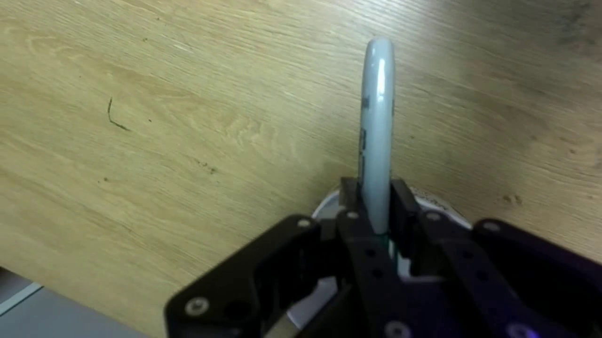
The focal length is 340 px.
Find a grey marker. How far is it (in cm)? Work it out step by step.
Position in the image: (379, 61)
Opposite edges: (359, 135), (391, 136)
Span in pixels = √((391 - 359)² + (136 - 135)²) = 32 px
Actual span ≈ 1.4 cm
Distance from the camera = focal length × actual span / span in pixels = 340 × 1.4 / 32 = 14.9 cm
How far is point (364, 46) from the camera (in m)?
0.317
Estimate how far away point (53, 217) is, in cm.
43.0
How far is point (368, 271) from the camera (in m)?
0.090
